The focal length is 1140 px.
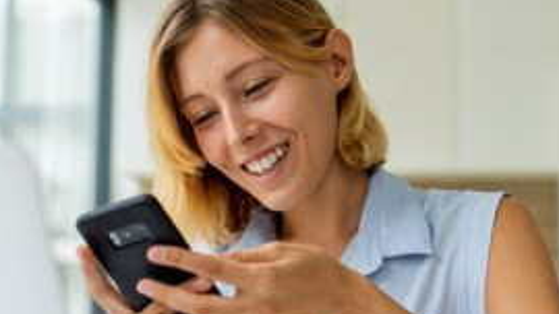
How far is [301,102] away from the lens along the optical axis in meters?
1.43

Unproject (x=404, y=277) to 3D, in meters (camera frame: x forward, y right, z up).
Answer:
(1.46, 0.16, -0.16)

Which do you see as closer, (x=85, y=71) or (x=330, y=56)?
(x=330, y=56)

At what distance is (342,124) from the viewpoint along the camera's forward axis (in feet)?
5.19

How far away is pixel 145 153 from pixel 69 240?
1.73 ft

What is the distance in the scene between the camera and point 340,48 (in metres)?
1.53

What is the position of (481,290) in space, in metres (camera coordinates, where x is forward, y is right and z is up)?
(1.39, 0.25, -0.17)

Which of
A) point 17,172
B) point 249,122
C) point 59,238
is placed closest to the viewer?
point 17,172

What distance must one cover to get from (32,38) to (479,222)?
311 cm

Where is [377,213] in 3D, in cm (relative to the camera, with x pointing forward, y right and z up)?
(152, 13, -8)

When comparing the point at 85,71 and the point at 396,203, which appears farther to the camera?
the point at 85,71

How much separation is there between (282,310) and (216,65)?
19.2 inches

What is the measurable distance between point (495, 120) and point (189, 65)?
3.36 meters

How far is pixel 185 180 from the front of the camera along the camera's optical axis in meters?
1.60

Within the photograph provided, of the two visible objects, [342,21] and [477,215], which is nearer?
[477,215]

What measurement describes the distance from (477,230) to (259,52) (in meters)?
0.35

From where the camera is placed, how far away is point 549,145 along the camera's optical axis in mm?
4594

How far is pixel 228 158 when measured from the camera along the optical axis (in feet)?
4.74

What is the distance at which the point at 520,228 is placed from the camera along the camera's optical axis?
1.40 metres

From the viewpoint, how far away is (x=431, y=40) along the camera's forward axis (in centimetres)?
473

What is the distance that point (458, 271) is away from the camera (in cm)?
142

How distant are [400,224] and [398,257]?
0.05m

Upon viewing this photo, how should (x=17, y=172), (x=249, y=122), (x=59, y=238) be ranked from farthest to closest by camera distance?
1. (x=59, y=238)
2. (x=249, y=122)
3. (x=17, y=172)
